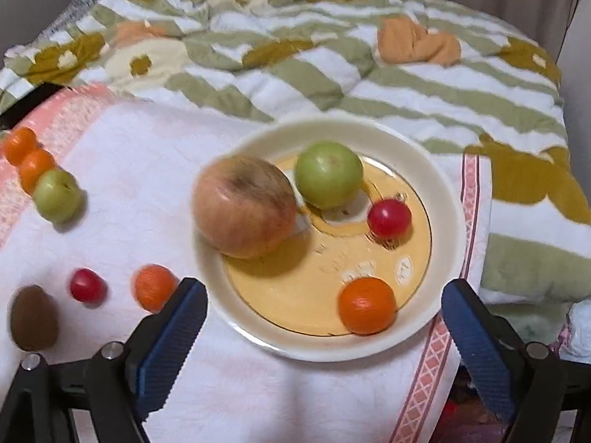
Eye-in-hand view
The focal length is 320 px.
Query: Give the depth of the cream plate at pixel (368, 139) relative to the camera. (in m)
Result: 0.275 metres
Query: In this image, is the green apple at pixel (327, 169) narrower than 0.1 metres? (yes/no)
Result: Yes
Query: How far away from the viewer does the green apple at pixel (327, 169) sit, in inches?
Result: 8.8 inches
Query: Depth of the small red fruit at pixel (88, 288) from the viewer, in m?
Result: 0.202 metres
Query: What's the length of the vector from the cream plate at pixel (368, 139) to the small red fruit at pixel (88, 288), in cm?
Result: 26.9 centimetres
